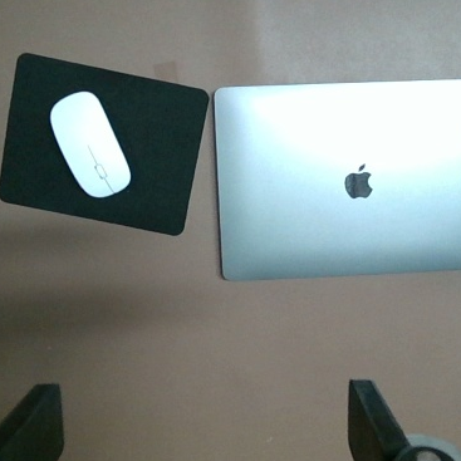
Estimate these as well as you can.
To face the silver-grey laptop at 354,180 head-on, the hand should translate 137 millimetres right and 61 millimetres up.
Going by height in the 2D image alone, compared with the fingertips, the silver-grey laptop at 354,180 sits higher.
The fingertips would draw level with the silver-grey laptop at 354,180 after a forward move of 377 millimetres.
